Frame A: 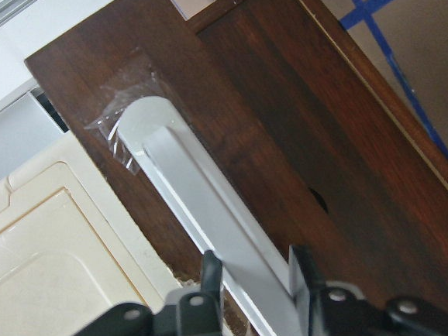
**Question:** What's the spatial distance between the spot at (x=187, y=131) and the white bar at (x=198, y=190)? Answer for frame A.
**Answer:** 0.029 meters.

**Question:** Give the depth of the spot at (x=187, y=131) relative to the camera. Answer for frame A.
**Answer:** 0.158 meters.

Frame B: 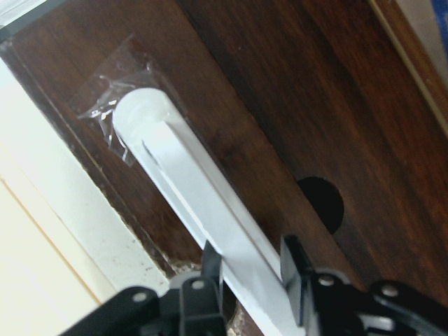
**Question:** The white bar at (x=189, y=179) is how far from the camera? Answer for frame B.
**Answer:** 0.141 meters.

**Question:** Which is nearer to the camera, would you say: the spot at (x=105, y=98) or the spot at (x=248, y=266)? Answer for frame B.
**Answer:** The spot at (x=248, y=266).

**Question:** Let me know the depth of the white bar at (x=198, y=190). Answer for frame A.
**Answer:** 0.144 meters.

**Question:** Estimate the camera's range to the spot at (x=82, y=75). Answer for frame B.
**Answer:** 0.178 meters.

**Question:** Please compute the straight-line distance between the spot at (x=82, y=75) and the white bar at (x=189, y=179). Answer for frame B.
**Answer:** 0.090 meters.

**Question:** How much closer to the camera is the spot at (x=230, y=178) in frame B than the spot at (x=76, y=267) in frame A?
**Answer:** 0.087 meters.

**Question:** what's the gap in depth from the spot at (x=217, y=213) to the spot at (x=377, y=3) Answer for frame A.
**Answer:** 0.092 meters.

